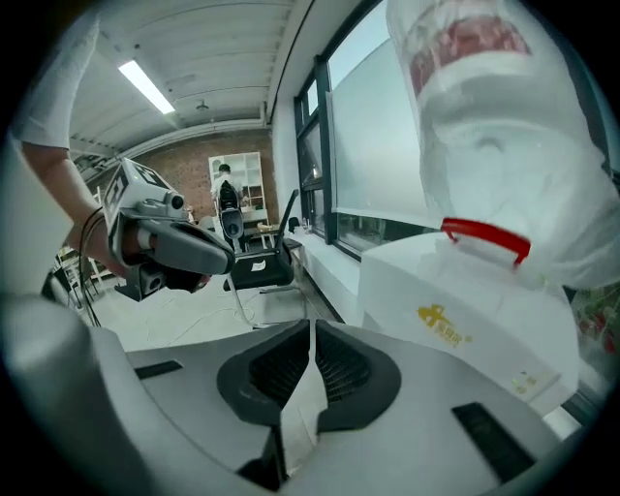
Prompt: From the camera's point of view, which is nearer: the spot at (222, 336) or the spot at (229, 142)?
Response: The nearer one is the spot at (222, 336).

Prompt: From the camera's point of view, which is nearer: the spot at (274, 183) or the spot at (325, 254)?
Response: The nearer one is the spot at (325, 254).

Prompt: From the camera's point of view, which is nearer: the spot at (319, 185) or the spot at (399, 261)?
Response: The nearer one is the spot at (399, 261).

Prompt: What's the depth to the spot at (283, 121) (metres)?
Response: Looks like 1.87 m.

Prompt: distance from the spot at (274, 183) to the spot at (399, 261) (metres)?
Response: They're about 3.29 m apart.

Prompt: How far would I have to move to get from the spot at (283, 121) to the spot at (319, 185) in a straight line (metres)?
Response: The distance is about 1.37 m.

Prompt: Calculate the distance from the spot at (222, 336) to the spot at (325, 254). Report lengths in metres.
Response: Around 1.18 m.

